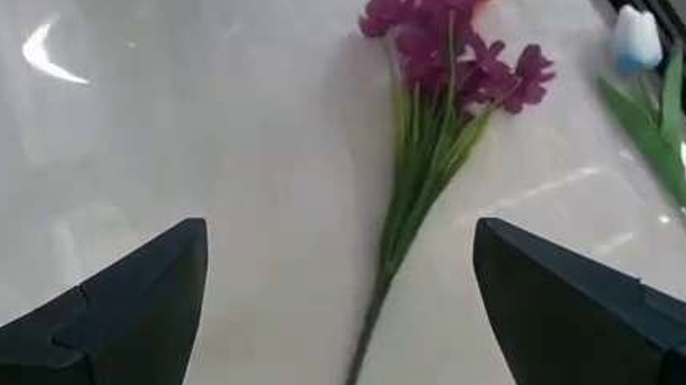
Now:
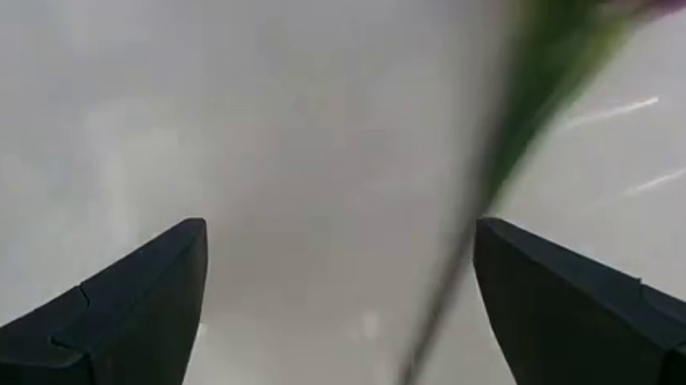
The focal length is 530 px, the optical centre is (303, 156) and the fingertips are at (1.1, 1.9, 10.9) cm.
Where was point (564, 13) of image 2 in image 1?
[434, 120]
